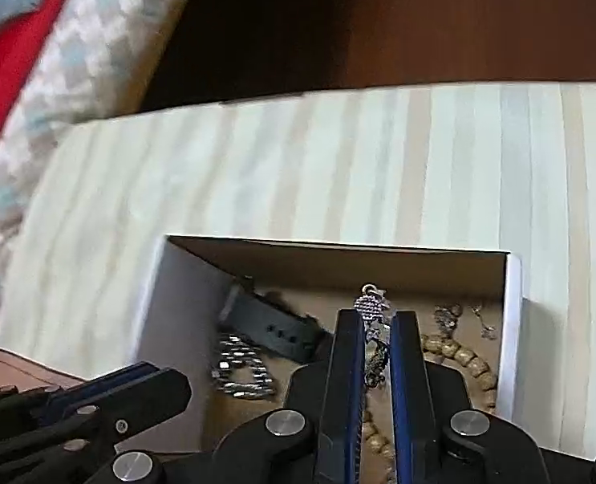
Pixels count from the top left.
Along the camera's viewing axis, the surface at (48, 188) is 43.6cm out.
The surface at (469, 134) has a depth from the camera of 27.2cm.
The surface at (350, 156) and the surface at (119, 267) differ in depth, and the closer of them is the surface at (350, 156).
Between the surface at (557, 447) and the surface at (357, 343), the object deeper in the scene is the surface at (557, 447).
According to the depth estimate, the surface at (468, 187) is 26.2cm from the camera.
